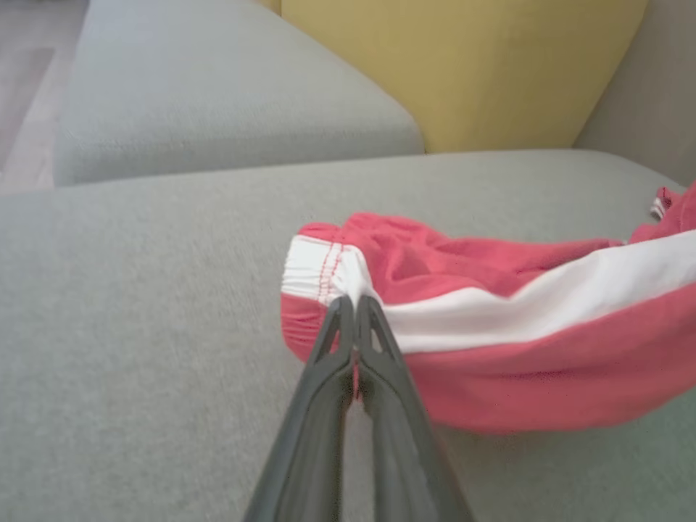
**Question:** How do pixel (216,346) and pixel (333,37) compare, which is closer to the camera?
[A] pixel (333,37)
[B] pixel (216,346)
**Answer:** B

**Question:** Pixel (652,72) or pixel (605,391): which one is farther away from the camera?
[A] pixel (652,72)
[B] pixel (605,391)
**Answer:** A

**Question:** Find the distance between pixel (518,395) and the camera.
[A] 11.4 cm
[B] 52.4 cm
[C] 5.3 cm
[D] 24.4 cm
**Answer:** A

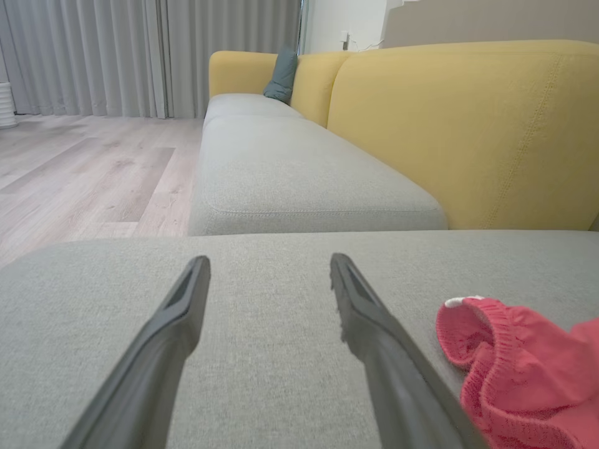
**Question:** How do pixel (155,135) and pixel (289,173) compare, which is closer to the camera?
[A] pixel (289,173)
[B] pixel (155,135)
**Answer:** A

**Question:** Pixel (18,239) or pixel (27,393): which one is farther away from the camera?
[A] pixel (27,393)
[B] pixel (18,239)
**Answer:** B

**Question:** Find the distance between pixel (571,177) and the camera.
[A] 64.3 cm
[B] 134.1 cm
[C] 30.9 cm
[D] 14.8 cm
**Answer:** A

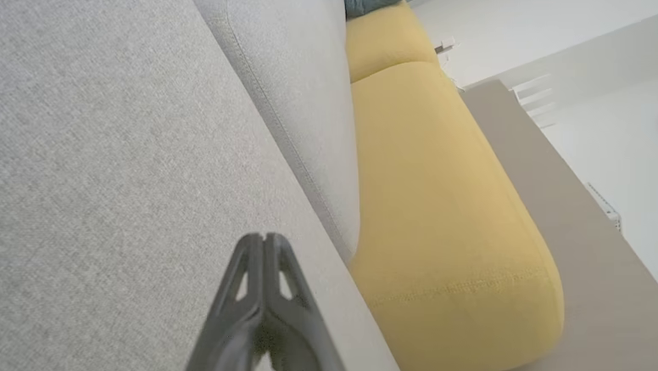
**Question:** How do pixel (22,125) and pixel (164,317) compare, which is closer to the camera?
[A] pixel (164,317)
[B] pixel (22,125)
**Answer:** B

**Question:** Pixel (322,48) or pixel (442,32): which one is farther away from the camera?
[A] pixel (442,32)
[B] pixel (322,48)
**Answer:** A

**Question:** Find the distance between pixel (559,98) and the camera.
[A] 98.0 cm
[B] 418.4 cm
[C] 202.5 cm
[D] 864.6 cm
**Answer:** C

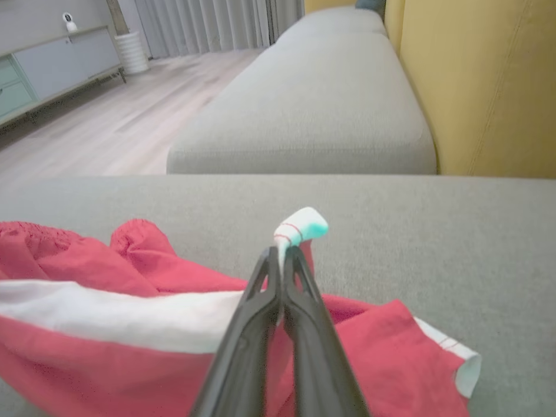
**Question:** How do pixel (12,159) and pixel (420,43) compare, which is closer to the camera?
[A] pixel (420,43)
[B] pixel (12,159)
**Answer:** A

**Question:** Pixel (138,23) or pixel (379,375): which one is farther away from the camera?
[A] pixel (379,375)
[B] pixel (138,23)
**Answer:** B

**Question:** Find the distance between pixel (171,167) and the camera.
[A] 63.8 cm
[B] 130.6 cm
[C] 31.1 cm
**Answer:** A

